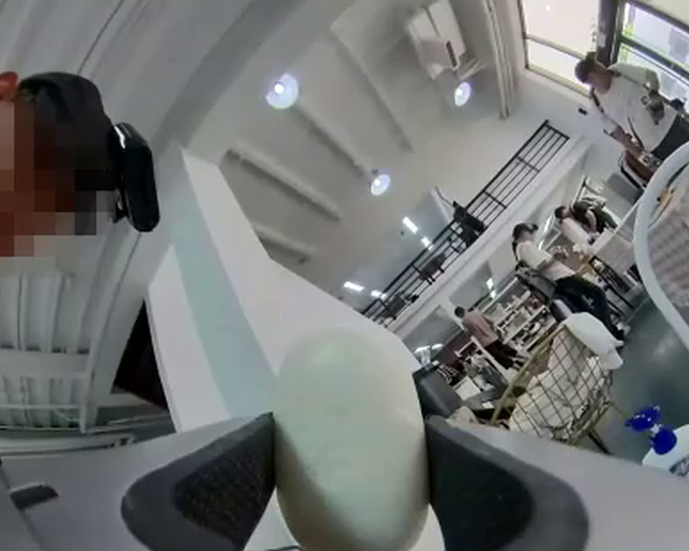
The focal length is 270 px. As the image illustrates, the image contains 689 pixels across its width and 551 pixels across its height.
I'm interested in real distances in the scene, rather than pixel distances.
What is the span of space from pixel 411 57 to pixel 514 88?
95.53 inches

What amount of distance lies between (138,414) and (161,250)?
6.693ft

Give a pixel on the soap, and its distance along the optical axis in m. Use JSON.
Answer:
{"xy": [350, 439], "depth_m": 0.077}

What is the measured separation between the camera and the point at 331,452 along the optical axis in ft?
0.249

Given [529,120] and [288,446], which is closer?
[288,446]

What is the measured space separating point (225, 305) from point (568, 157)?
6418 mm

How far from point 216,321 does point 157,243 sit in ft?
3.670

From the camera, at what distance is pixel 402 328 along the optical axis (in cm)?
588.2

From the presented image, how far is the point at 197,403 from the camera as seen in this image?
3.970 ft

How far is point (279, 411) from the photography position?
0.088 metres

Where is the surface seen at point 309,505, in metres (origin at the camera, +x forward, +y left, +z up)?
(0.073, 0.012, -0.077)

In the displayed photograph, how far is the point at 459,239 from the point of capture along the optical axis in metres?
5.626

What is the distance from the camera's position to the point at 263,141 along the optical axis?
4.324 metres

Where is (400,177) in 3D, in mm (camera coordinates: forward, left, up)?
(6250, -1354, 2391)

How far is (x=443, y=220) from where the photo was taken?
5.860 meters

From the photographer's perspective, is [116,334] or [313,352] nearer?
[313,352]

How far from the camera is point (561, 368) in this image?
625 millimetres

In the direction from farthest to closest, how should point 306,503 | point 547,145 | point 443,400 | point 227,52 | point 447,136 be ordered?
point 447,136
point 547,145
point 443,400
point 227,52
point 306,503
